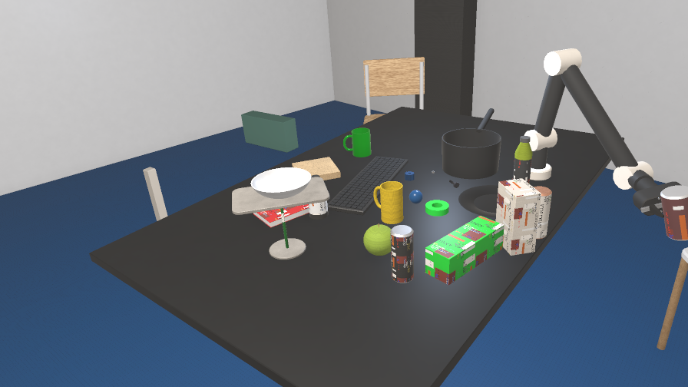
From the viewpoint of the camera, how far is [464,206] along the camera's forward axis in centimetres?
144.5

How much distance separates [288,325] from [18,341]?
6.203 feet

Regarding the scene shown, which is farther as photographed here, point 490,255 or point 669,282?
point 669,282

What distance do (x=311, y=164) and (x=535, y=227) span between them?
0.868 meters

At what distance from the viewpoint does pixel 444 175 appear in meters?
1.686

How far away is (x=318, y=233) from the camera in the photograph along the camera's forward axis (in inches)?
54.57

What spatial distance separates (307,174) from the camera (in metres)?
1.258

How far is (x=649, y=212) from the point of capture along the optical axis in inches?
48.82

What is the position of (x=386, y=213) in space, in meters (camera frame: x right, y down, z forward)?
(0.123, 0.059, 1.397)

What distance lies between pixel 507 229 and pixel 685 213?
40.1 cm

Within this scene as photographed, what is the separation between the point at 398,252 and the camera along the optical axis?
110.9cm

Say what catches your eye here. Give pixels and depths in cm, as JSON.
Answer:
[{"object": "keyboard", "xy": [365, 185], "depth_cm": 162.4}, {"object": "box", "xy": [319, 167], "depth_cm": 176.4}]

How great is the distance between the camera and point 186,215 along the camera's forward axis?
1.550 metres

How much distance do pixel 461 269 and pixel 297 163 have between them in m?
0.865

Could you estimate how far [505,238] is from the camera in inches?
48.61

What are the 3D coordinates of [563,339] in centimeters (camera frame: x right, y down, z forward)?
(92.0, 60.8, 201.9)

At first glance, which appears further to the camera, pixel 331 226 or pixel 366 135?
pixel 366 135

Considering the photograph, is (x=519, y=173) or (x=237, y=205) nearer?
(x=237, y=205)
